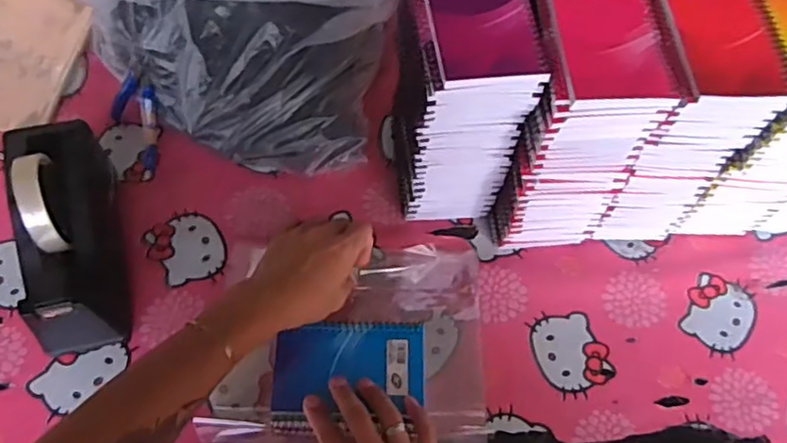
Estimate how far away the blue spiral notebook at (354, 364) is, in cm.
55.0
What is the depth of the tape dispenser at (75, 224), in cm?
58.1
